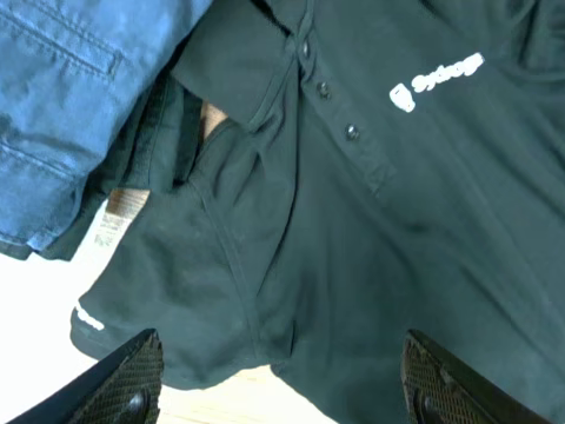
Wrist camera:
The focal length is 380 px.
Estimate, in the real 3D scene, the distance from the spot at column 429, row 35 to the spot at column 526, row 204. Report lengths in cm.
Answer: 18
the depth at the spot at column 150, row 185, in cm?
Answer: 24
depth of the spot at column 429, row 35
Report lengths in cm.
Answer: 29
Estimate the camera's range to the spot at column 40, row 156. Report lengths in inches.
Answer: 7
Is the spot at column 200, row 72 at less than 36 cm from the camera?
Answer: yes
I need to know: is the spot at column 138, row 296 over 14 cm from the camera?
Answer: yes
